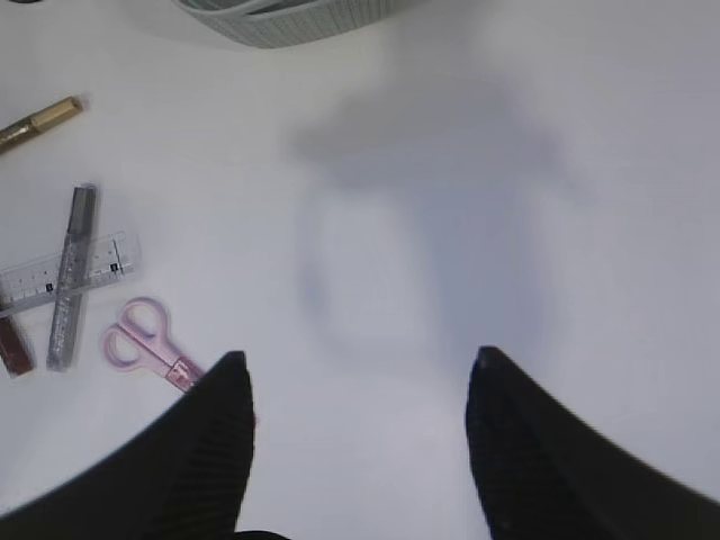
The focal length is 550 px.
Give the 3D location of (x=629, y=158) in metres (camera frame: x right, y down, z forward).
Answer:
(0.166, -0.057, 0.347)

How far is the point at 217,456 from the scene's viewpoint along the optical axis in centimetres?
9.3

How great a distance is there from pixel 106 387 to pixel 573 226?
0.338 meters

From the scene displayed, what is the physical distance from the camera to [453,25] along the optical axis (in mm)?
363

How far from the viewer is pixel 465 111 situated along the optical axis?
0.362m

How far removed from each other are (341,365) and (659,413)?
7.91 inches

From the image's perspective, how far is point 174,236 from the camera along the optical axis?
389mm

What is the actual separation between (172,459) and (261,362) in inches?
12.16

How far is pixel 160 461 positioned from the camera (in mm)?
77

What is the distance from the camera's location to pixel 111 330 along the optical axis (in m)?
0.395

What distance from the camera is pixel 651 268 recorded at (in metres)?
0.345

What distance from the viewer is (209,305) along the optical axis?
1.264 feet

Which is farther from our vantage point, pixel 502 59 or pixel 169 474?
pixel 502 59

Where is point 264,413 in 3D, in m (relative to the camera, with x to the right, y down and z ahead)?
(-0.067, 0.112, 0.379)

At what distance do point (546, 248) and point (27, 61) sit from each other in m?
0.391

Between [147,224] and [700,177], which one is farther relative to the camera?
[147,224]

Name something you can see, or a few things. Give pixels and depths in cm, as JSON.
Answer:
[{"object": "pink scissors", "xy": [140, 343], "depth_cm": 39.1}]

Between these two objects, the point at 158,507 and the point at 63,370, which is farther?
the point at 63,370
